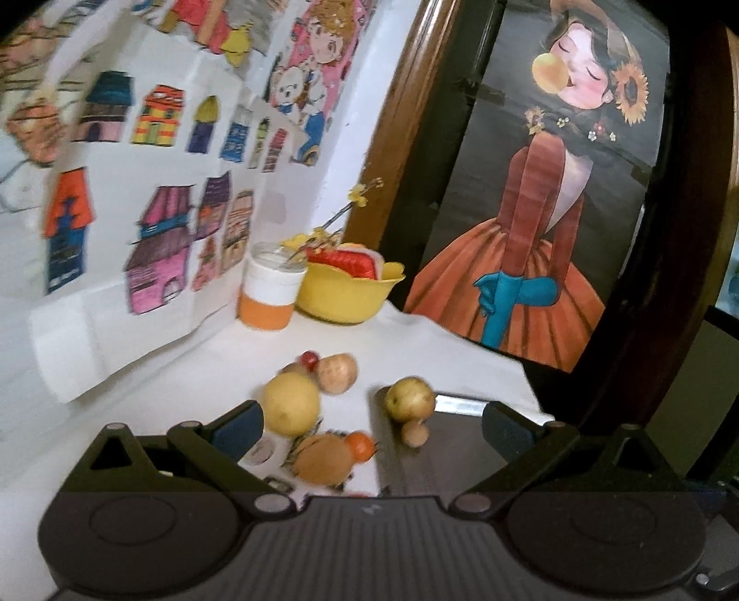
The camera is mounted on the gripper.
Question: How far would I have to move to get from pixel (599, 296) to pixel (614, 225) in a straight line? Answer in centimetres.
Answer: ~22.1cm

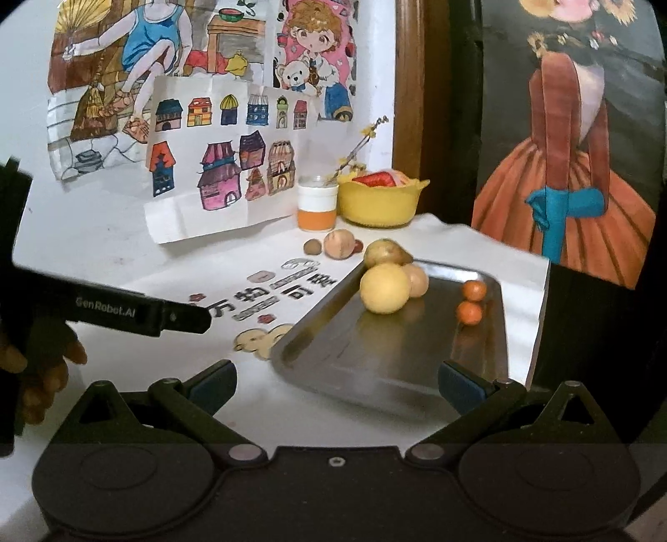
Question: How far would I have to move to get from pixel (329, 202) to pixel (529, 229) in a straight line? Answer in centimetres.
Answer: ~61.7cm

